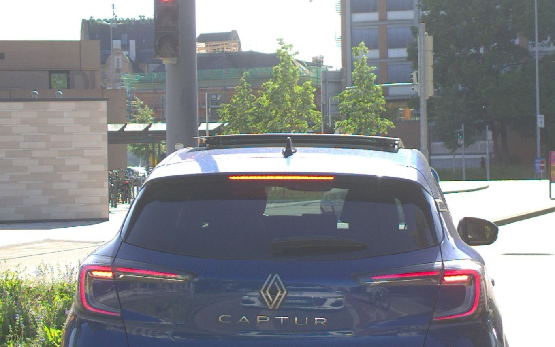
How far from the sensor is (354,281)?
4.97 metres

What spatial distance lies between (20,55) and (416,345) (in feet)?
217

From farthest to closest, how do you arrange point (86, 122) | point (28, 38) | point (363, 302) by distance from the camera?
point (28, 38)
point (86, 122)
point (363, 302)

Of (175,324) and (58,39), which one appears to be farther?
(58,39)

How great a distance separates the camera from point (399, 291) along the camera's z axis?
4.96m

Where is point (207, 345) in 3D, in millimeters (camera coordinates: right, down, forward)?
(-254, 621, 5031)

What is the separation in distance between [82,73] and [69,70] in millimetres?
671

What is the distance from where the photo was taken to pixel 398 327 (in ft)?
16.2

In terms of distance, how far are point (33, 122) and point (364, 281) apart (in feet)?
91.8

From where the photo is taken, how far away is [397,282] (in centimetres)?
498

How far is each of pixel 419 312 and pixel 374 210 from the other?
47 cm

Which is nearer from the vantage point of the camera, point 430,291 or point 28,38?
point 430,291

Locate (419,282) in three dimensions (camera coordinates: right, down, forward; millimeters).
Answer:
(509, 391, 4996)

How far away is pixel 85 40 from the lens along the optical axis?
230ft

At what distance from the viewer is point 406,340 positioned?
4982 millimetres

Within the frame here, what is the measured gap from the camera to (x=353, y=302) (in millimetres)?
4922

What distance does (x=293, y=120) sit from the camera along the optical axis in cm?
6261

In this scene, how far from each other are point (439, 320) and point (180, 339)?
94 centimetres

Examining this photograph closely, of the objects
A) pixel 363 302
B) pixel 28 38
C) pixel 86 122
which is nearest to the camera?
pixel 363 302

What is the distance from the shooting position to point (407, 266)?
506cm

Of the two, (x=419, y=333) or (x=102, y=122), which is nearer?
(x=419, y=333)

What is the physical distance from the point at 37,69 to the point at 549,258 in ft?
173

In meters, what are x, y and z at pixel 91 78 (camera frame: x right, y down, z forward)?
(-9.42, -4.79, 70.22)
